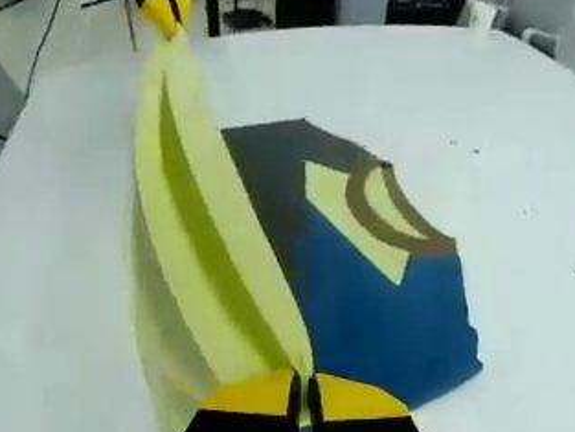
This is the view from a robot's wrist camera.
**Depth to the spot at <507, 238>, please. Reply in plain English.**
The range from the camera to the spot at <507, 238> is 0.340 meters.

**Depth to the spot at <0, 267>, please. Reply in plain English.**
The range from the camera to the spot at <0, 267> is 0.301 meters.

**Depth to the spot at <392, 337>, please. Reply in plain English.**
The range from the camera to the spot at <392, 337> is 0.265 meters.

**Depth to the spot at <348, 56>, please. Reply in plain English.**
The range from the camera to the spot at <348, 56> is 0.657 meters.

**Depth to the spot at <136, 352>, please. Reply in plain English.**
The range from the camera to the spot at <136, 352> is 0.256 meters.

